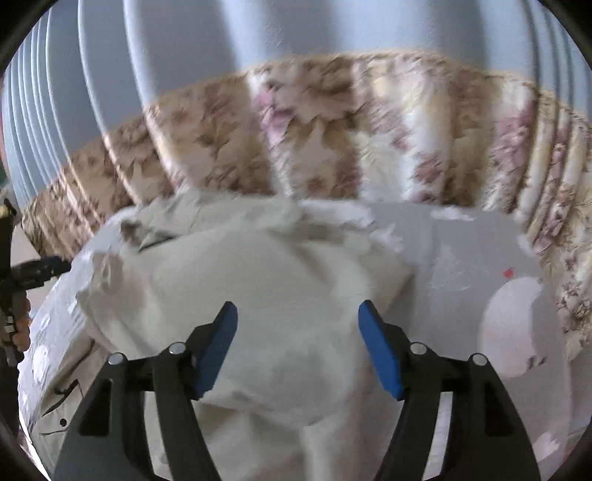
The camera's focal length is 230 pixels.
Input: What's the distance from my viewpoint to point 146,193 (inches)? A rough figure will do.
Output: 22 inches
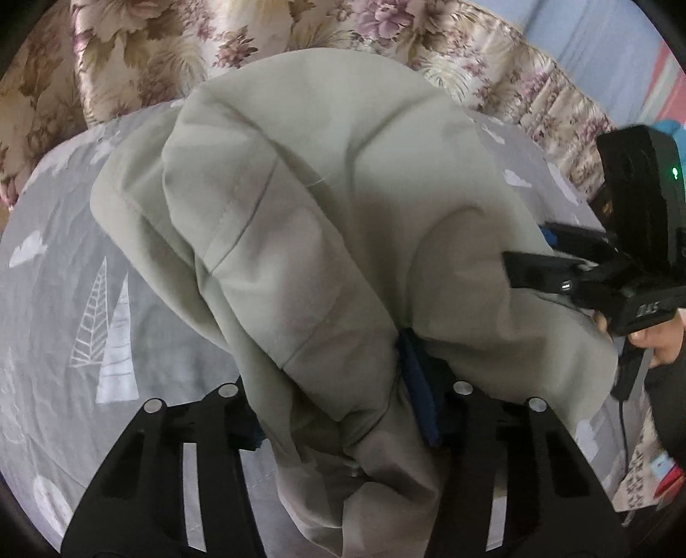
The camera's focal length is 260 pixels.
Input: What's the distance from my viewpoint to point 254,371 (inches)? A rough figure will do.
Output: 3 inches
